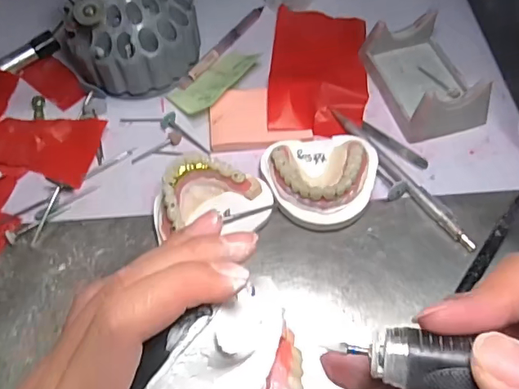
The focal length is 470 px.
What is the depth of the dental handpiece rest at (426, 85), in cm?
36.4
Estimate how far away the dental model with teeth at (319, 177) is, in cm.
31.4
